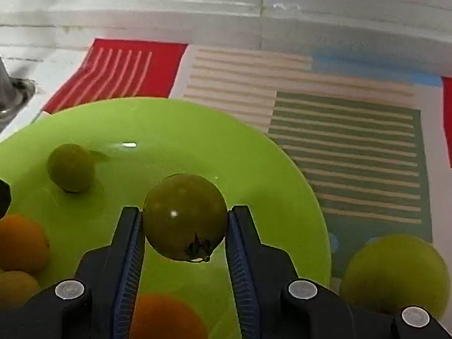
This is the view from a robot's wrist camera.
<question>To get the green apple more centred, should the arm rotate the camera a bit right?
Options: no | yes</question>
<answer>yes</answer>
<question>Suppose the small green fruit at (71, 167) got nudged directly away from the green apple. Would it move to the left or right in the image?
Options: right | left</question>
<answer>left</answer>
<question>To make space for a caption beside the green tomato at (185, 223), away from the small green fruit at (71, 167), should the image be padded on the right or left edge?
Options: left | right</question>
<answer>right</answer>
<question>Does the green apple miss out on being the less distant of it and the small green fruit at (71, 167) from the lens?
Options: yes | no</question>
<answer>no</answer>
